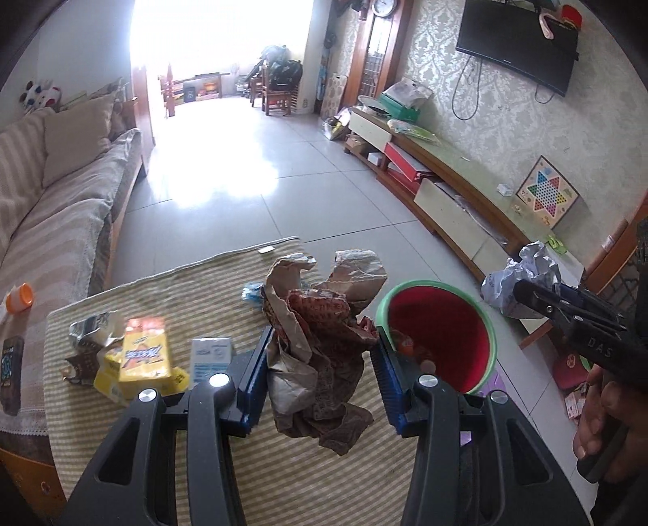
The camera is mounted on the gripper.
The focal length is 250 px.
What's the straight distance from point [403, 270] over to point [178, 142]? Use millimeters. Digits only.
2170
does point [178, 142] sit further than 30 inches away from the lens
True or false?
True.
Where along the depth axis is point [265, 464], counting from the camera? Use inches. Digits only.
8.4
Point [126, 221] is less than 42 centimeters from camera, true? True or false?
False.
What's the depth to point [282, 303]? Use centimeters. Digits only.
10.0
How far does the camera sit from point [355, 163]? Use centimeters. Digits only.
173.7
